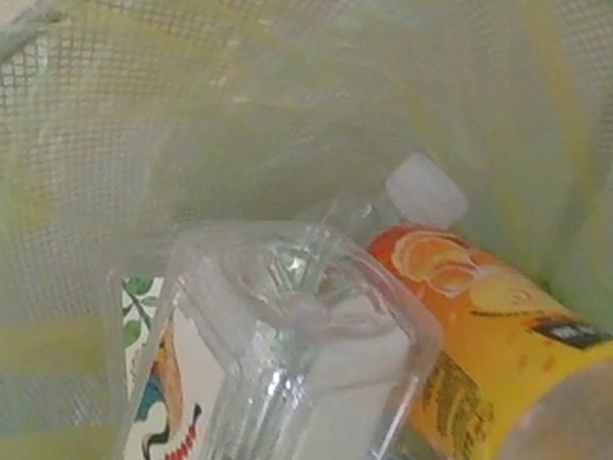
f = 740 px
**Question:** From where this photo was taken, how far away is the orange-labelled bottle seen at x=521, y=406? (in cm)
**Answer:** 17.3

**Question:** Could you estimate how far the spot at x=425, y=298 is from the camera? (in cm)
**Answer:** 23.4

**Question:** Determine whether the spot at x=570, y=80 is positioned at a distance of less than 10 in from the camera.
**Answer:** Yes

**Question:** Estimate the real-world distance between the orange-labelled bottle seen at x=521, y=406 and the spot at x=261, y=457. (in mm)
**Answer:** 62

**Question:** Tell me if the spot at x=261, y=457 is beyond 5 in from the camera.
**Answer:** Yes

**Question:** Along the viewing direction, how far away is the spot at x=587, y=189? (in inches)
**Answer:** 10.2

